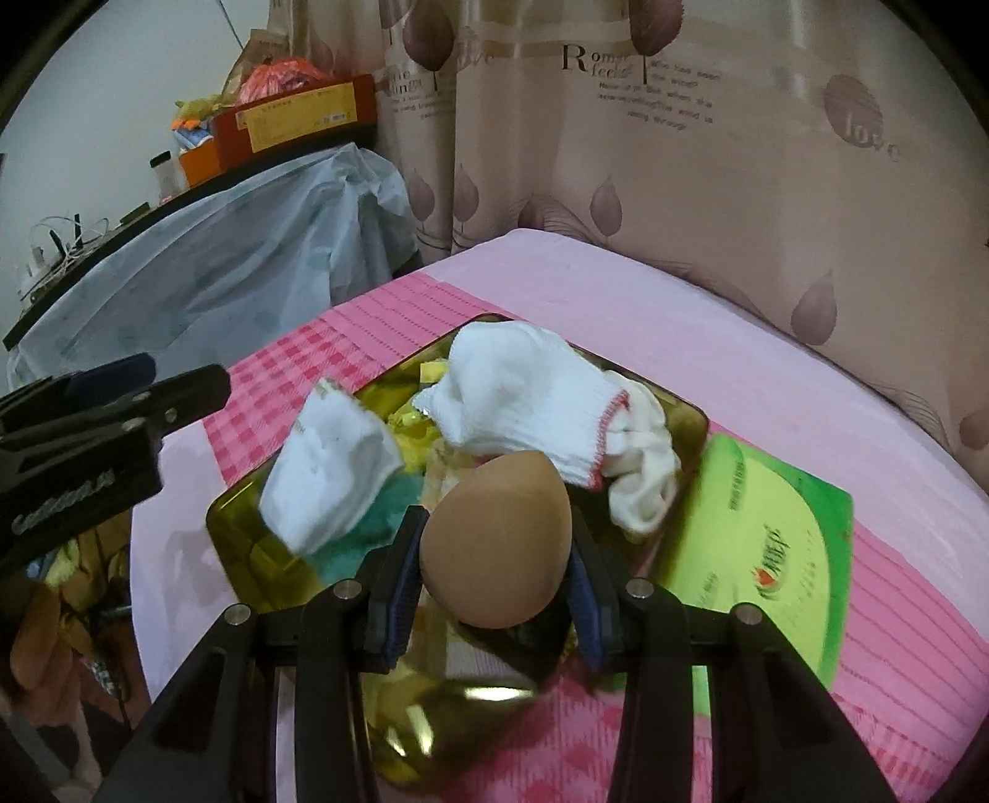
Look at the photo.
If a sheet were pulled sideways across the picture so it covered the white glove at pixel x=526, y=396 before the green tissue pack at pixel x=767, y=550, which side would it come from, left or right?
left
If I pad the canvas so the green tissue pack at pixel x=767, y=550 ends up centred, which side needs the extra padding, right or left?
right
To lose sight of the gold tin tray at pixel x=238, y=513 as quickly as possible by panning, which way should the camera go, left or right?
right
